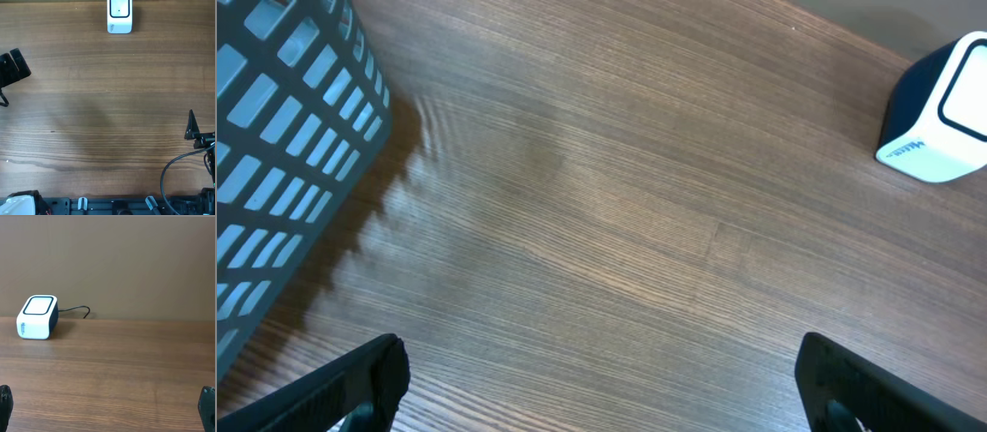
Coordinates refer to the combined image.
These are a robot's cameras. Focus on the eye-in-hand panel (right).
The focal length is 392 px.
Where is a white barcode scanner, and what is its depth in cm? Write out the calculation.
Pixel: (939, 114)
Endpoints: (930, 54), (930, 181)
Size in pixels = 181 − 54 = 127 px
Actual size ≈ 13.1 cm
Depth = focal length × actual size ÷ size in pixels = 392 × 13.1 ÷ 127 = 40.4 cm
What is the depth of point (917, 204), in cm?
42.4
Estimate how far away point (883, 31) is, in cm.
45.0
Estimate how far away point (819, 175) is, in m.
0.411
